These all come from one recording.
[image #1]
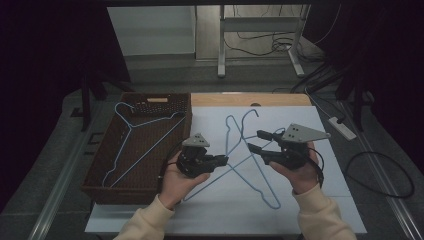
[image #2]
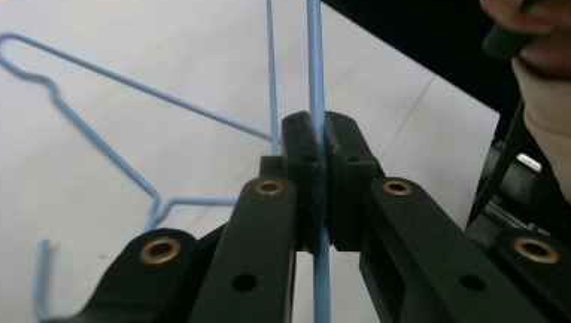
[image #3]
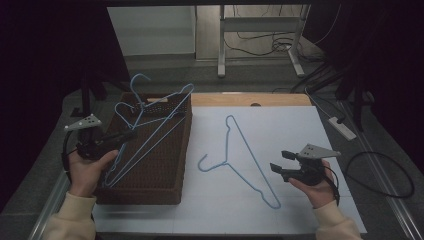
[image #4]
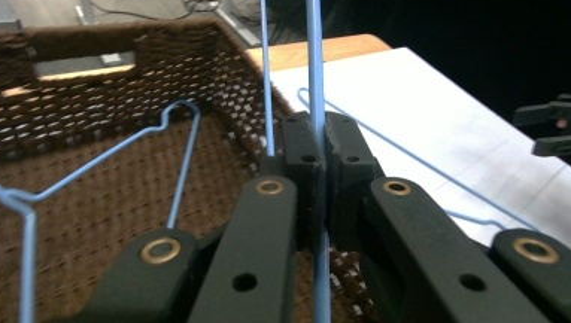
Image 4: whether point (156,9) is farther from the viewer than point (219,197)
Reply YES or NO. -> YES.
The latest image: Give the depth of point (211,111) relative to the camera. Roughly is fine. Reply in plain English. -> 41 centimetres, roughly.
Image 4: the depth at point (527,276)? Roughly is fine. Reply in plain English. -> Maybe 5 centimetres.
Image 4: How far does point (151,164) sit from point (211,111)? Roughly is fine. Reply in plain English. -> They're about 11 centimetres apart.
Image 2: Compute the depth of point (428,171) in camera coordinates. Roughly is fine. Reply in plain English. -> About 35 centimetres.
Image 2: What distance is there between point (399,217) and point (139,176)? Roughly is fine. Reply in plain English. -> They're about 23 centimetres apart.
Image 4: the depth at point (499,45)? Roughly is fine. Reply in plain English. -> Around 116 centimetres.
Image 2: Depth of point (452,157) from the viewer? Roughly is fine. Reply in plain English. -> Maybe 37 centimetres.
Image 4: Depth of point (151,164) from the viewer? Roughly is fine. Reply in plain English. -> Its depth is about 34 centimetres.
